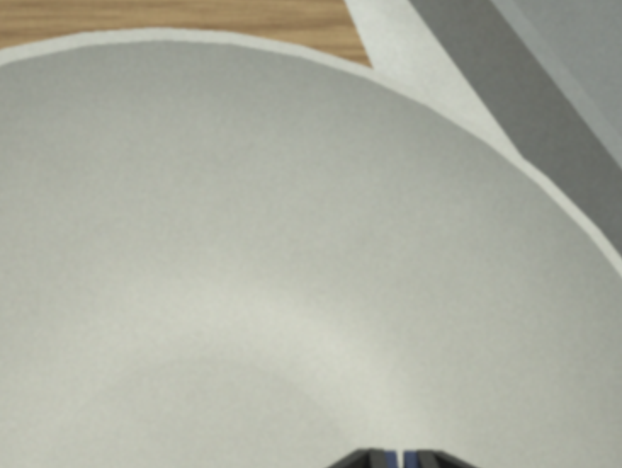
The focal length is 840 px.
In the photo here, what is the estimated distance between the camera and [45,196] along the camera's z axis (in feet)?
0.520

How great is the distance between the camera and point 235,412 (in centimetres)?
16.5

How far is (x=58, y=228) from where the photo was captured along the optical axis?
161mm

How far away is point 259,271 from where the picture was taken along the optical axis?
177 mm

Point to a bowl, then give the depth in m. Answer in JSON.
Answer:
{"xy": [192, 325], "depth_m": 0.171}

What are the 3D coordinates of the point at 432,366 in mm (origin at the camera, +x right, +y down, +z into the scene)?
(25, 28, 175)

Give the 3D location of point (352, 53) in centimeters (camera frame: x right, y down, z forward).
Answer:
(1.2, -5.1, 23.3)

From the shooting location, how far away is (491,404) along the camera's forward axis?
0.169m

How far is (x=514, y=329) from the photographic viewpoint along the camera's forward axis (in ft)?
0.558

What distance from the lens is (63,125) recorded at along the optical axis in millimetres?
155

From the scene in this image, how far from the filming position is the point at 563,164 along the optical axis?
0.219m
